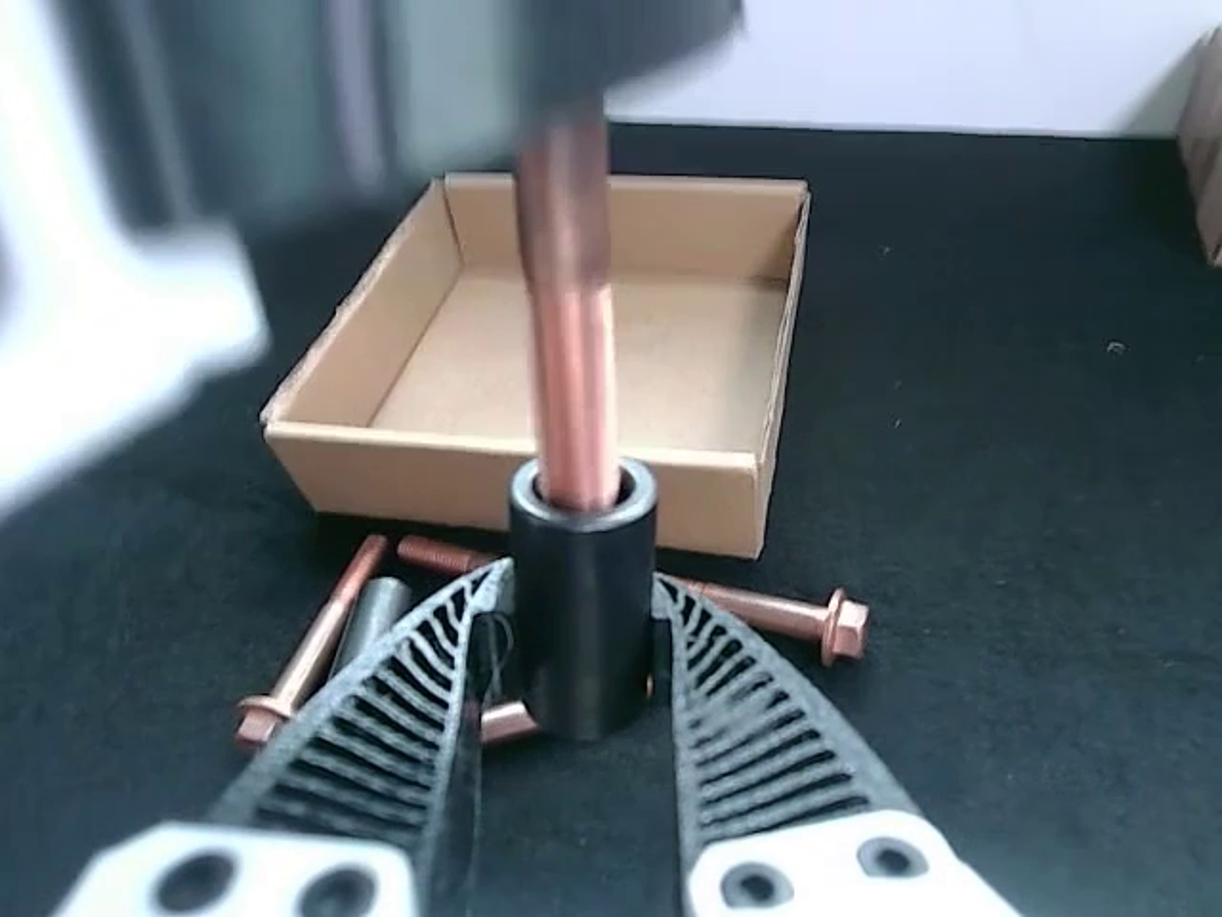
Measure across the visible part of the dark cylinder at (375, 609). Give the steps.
Actual span ≈ 2.7 cm
Edge pixels: (336, 653), (401, 581)
Span in the image = sqrt((401 - 336)^2 + (653 - 581)^2) = 97 px
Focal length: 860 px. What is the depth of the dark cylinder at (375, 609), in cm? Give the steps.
Distance = focal length * actual span / span in the image = 860 * 2.7 / 97 = 23.9 cm
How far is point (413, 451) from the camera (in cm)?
25.9
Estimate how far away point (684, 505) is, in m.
0.26
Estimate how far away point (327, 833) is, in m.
0.08
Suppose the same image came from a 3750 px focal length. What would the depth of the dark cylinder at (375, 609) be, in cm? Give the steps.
Distance = focal length * actual span / span in the image = 3750 * 2.7 / 97 = 104.4 cm
